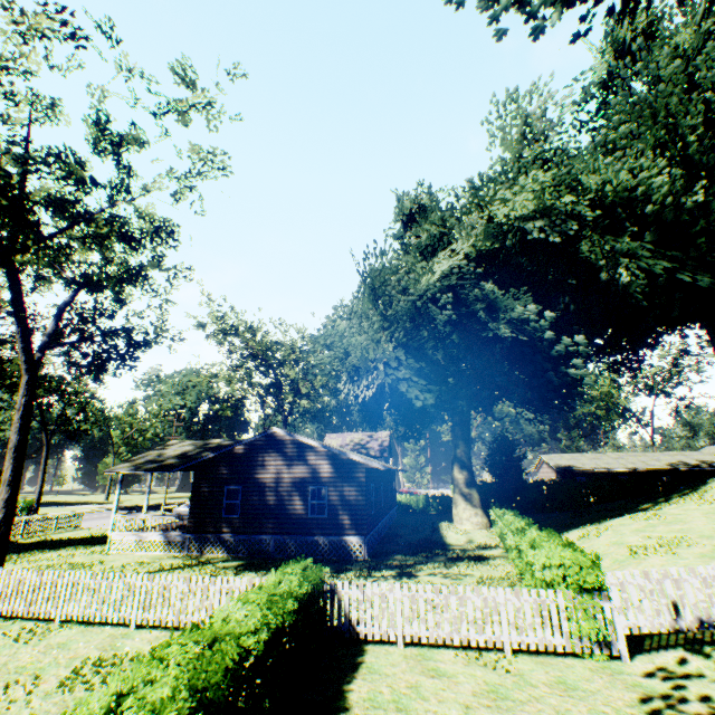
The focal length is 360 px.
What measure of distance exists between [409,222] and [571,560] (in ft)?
78.5

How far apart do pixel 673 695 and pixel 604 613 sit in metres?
1.59

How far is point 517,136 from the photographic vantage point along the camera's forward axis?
2117cm

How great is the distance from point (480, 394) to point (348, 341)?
982cm

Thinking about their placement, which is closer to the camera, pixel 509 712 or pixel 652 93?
pixel 509 712

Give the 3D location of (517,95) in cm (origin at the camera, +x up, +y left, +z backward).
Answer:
(1487, -910, -2030)

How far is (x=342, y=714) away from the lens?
252 inches

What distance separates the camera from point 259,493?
20.0 metres

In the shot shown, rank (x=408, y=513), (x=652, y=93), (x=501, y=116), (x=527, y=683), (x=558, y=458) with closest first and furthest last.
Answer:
(x=527, y=683) < (x=652, y=93) < (x=501, y=116) < (x=408, y=513) < (x=558, y=458)

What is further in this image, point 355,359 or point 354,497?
point 355,359

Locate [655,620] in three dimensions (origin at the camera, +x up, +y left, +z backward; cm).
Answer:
(-599, -677, -813)

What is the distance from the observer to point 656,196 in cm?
1694

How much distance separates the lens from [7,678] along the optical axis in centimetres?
768

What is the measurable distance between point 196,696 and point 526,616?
7619 millimetres

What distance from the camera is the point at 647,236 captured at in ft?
63.8

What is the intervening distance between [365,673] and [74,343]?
18119 millimetres

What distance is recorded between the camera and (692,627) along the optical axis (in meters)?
7.96

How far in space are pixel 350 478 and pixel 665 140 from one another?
21.7 meters

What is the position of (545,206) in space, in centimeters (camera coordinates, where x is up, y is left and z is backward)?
(751, -934, -1773)

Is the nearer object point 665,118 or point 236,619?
point 236,619

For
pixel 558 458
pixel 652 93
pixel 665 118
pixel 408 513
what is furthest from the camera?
pixel 558 458

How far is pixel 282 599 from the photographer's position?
7.01 m

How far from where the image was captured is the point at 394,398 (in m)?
27.1
